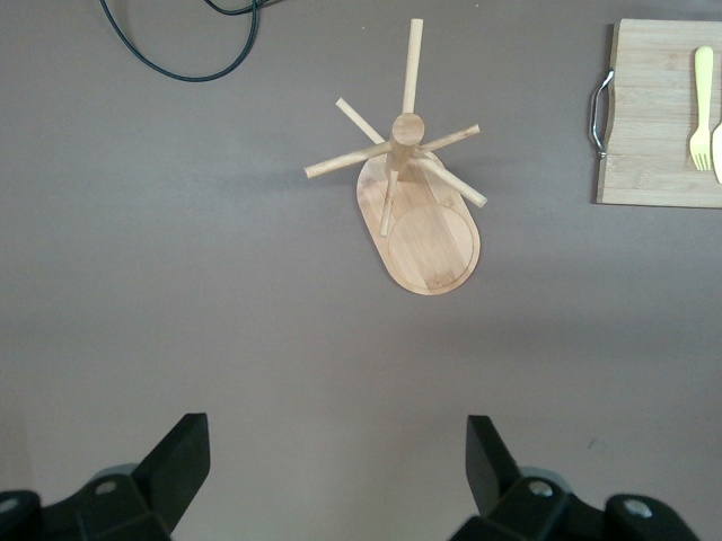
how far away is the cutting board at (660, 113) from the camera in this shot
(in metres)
0.579
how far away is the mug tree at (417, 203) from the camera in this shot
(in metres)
0.606
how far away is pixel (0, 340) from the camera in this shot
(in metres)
0.648
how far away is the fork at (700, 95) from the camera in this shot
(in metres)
0.571
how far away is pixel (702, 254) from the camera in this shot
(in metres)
0.617
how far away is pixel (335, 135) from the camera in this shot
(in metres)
0.607
